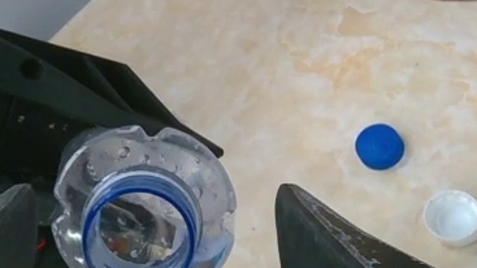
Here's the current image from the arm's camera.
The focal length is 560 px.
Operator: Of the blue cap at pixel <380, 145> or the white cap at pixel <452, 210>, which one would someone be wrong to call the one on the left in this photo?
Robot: the white cap
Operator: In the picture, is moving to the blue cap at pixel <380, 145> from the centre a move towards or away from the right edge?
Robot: towards
